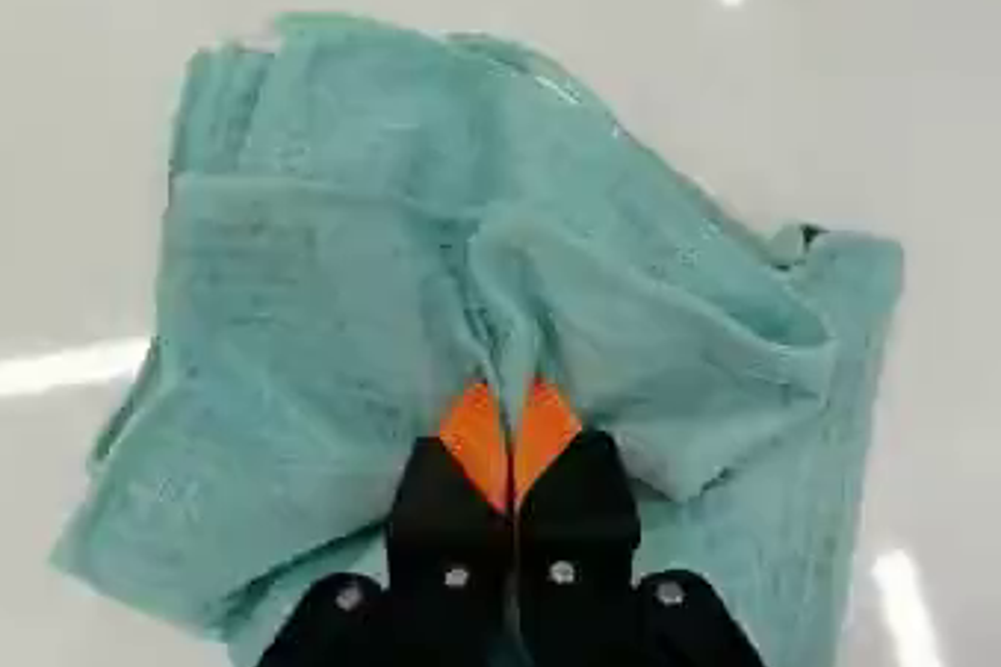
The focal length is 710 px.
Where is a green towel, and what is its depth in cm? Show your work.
Pixel: (411, 213)
Opposite edges: (157, 315), (864, 436)
Size in pixels = sqrt((864 - 157)^2 + (436 - 315)^2) = 717 px
Real size: about 19.3 cm
Depth = focal length * real size / size in pixels = 710 * 19.3 / 717 = 19.1 cm
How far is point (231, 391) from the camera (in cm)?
18.2
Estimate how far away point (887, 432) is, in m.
0.210
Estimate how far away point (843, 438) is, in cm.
19.3
